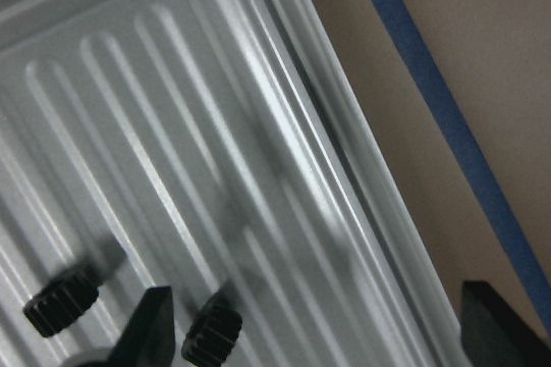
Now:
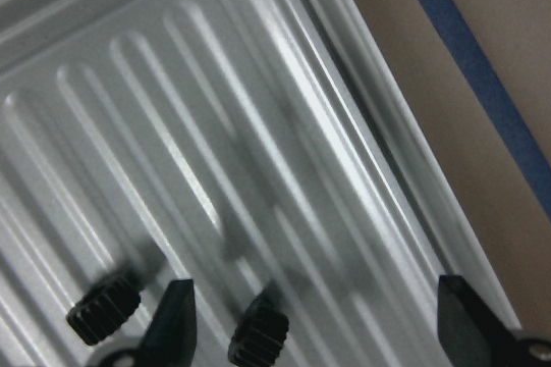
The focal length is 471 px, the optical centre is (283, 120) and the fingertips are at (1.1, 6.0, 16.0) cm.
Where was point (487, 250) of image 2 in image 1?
[434, 256]
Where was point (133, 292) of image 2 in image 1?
[92, 286]
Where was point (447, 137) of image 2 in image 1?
[402, 149]
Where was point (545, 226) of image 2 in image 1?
[490, 237]
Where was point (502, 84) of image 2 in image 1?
[455, 101]
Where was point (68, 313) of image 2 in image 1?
[25, 305]
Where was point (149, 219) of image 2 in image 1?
[111, 216]
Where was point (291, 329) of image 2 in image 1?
[244, 328]
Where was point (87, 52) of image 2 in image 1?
[57, 49]
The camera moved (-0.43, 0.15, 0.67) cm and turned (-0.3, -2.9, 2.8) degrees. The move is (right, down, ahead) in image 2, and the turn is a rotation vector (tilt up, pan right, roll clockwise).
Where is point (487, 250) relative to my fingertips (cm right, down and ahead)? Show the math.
In image 1: (434, 256)
Lens distortion: small
Without the rotation = (434, 256) rotated by (0.3, 2.9, -2.8) degrees = (467, 248)
Disparity in x = 467 - 487 = -20 px
Pixels from centre = 467 - 283 = 184 px
Depth = (focal length · move right - pixels from centre · move ahead) / disparity = (471 · (-0.43) - 184 · 0.67) / (-20) = (-202.53 - 123.28) / (-20) = -325.81 / (-20) = 16.3 cm
Right of the camera = (x - centre x) · depth / focal length = (487 - 283) · 16.3 / 471 = 7.1 cm
Down from the camera = (y - centre y) · depth / focal length = (250 - 120) · 16.3 / 471 = 4.5 cm
From the fingertips = (right, down, depth) - fingertips = (7.1, 4.5, 16.3) - (1.1, 6.0, 16.0) = (6.0, -1.5, 0.3) cm
Would closing now pinch that exact spot? no
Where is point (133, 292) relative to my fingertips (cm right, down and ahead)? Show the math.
In image 1: (92, 286)
Lens distortion: small
Without the rotation = (92, 286) rotated by (0.3, 2.9, -2.8) degrees = (128, 289)
Disparity in x = 128 - 133 = -5 px, too small to triangulate
Depth ≈ 15.6 cm
Right of the camera = (x - centre x) · depth / focal length = (133 - 283) · 15.6 / 471 = -5.0 cm
Down from the camera = (y - centre y) · depth / focal length = (292 - 120) · 15.6 / 471 = 5.7 cm
From the fingertips = (right, down, depth) - fingertips = (-5.0, 5.7, 15.6) - (1.1, 6.0, 16.0) = (-6.1, -0.3, -0.4) cm
Would closing now pinch that exact spot? no
